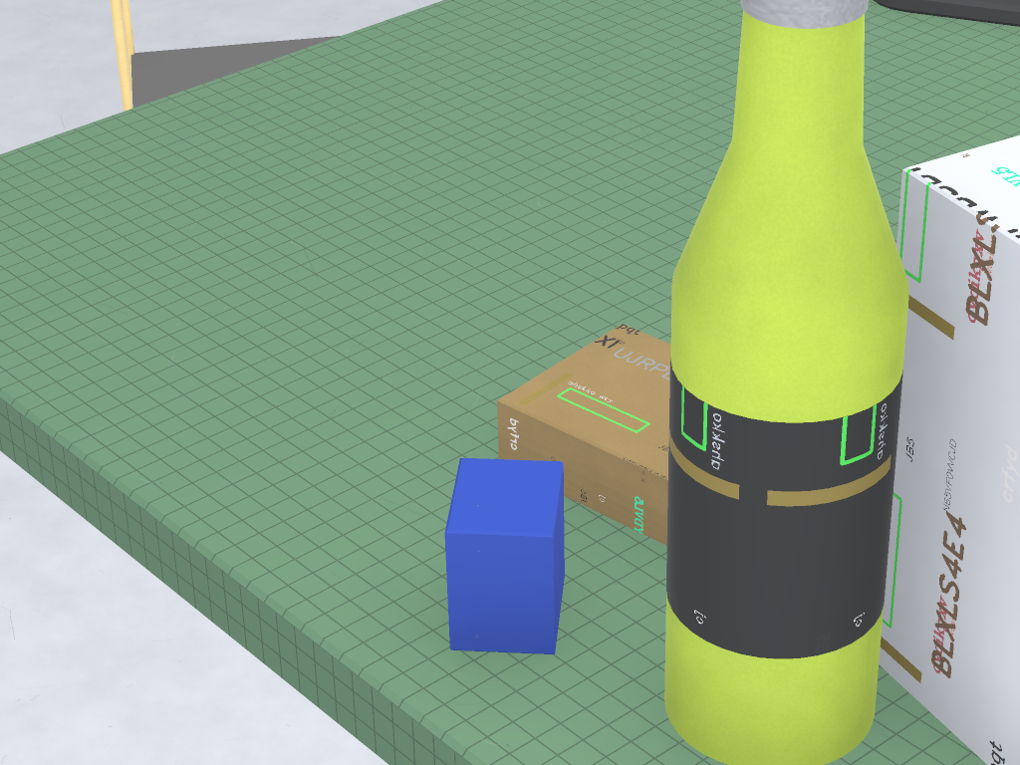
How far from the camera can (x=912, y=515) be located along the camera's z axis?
624 millimetres

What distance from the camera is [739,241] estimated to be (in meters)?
0.553

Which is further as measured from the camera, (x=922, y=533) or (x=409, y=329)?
(x=409, y=329)

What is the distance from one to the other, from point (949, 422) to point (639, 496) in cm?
14.1

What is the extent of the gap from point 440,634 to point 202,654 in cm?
125.7

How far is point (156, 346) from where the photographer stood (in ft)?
2.713

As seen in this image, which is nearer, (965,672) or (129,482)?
(965,672)

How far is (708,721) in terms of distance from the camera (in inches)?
24.62

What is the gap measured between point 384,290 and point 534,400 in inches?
5.36

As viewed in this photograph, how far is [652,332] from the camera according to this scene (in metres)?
0.828

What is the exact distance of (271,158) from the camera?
95.5 centimetres

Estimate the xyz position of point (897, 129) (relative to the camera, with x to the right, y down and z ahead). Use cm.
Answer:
(16.5, -10.7, 96.5)

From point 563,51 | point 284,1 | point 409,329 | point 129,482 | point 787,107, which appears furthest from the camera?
point 284,1

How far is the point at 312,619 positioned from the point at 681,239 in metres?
0.268

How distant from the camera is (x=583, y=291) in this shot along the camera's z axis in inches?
33.62

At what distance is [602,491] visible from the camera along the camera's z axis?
72.5cm

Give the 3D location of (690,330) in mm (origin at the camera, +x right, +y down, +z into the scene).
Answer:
(45, -13, 568)
